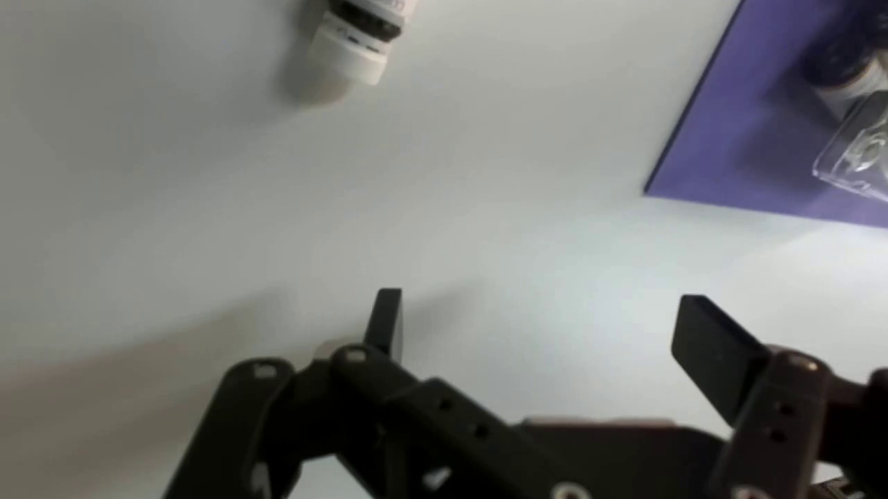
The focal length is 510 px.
Q1. Hey, how wide's the lid near column 343, row 49, in inches?
A1. 0.5

Q2. Length of the straight line joining the lid near column 343, row 49 and the small white bottle near column 362, row 25, in inches?
A2. 0.3

Q3. Figure out the length of the lid near column 343, row 49. Measure in inches.
A3. 0.8

